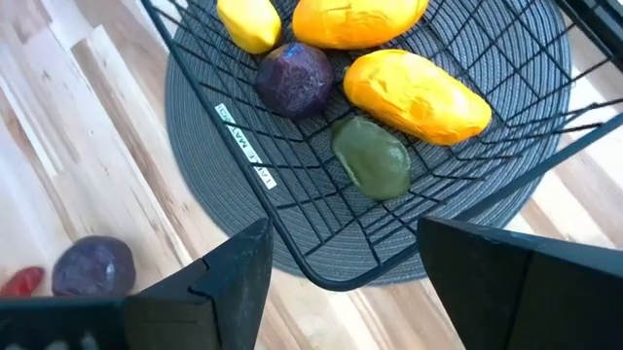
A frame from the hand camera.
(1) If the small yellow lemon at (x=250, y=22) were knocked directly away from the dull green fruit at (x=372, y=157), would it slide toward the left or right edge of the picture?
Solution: left
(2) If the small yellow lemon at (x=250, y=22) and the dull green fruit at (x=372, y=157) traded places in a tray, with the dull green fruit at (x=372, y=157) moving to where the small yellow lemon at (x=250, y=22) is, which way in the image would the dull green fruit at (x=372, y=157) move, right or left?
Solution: left
